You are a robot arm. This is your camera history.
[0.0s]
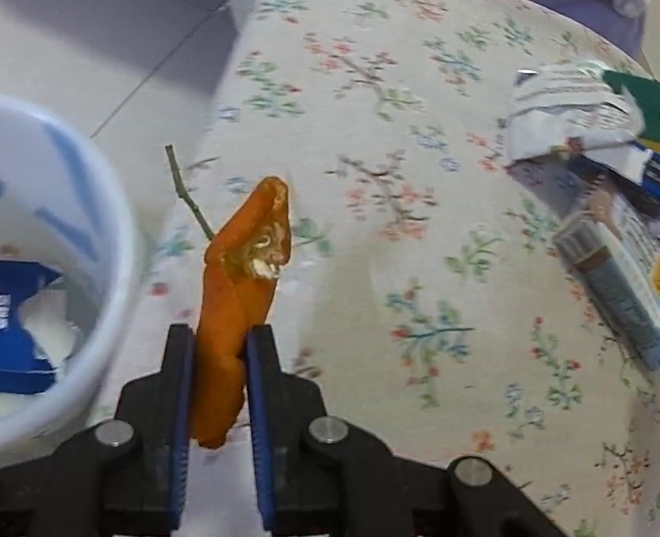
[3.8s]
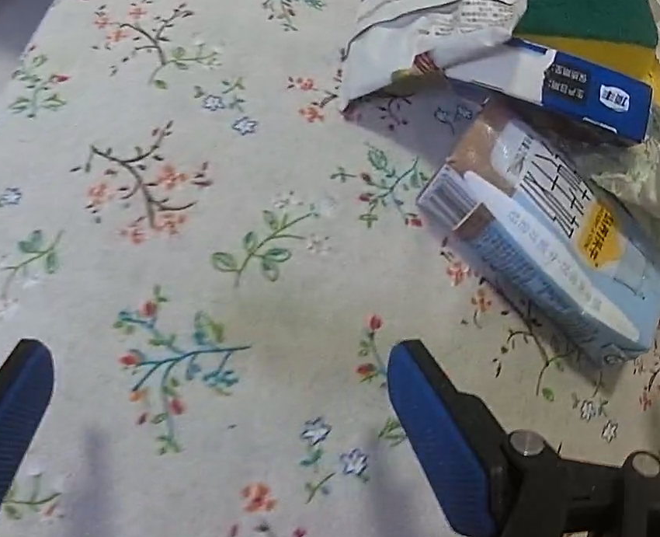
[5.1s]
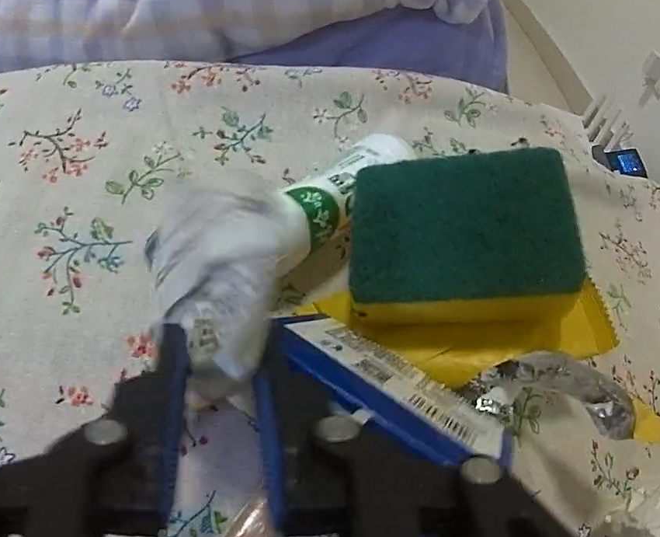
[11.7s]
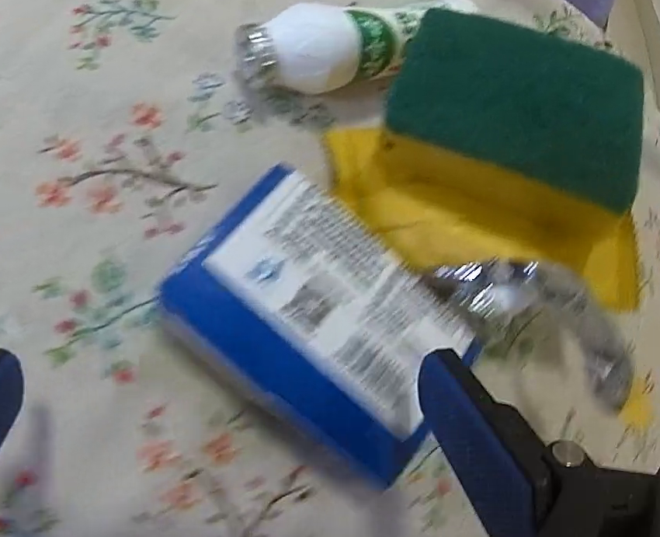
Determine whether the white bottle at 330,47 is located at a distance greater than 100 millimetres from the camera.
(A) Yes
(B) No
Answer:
(A)
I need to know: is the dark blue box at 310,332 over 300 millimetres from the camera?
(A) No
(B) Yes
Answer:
(A)
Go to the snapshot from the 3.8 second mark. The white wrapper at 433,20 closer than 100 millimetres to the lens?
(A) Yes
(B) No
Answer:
(B)
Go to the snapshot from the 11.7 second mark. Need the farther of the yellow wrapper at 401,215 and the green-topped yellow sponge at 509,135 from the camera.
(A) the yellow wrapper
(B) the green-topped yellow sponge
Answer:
(A)
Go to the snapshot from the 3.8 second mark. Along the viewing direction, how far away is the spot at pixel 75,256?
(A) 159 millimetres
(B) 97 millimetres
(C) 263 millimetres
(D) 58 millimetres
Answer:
(A)
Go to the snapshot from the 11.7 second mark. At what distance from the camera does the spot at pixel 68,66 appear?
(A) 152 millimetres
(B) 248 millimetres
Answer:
(A)
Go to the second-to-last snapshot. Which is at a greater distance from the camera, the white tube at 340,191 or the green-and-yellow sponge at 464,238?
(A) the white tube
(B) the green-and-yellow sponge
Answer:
(A)
